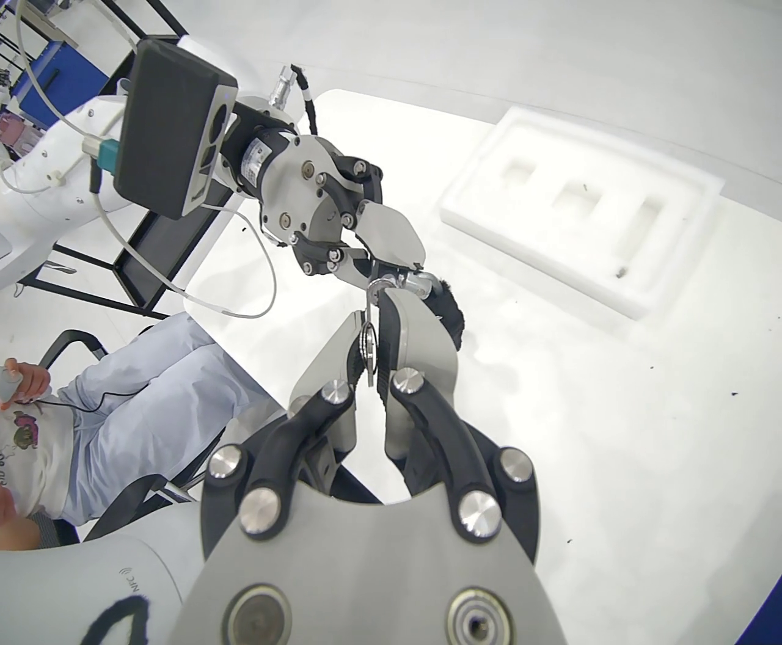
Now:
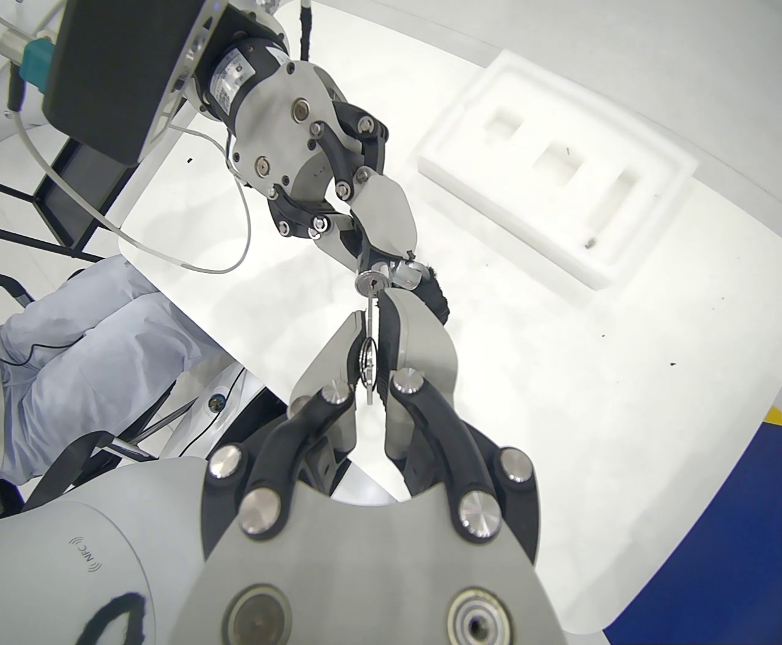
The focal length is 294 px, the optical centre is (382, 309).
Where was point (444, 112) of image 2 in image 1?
[462, 167]
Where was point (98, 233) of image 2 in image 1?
[166, 294]
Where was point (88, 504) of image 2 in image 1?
[137, 537]
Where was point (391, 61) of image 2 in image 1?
[412, 130]
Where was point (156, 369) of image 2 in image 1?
[208, 415]
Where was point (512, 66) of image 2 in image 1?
[521, 119]
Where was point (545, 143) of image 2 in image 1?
[561, 182]
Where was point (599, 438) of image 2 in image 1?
[659, 483]
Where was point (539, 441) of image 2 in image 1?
[591, 488]
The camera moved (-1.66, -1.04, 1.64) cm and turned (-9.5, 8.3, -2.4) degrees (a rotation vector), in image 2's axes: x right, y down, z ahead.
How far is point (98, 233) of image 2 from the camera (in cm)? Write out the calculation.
Match in image 1: (166, 294)
Lens distortion: too large to triangulate
Depth by eye ~ 129.4 cm
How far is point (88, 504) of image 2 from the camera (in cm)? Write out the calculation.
Match in image 1: (137, 537)
Lens distortion: too large to triangulate
Depth by eye ~ 27.5 cm
